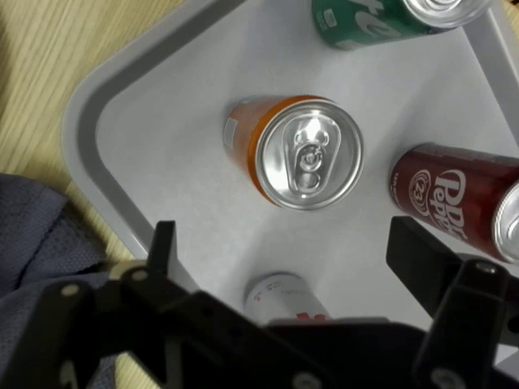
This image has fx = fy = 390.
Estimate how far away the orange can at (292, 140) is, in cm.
19.0
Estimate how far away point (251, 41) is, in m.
0.271
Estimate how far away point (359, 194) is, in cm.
30.4
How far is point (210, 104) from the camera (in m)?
0.279
